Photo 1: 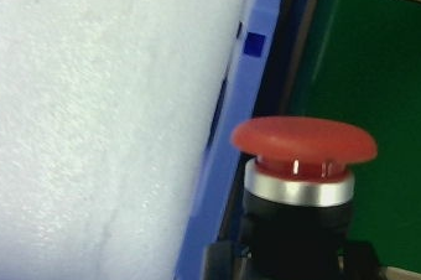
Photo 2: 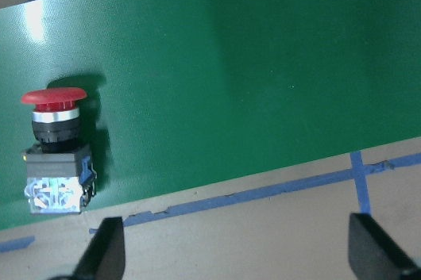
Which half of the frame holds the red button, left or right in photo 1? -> Right
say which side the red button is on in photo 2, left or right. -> Left
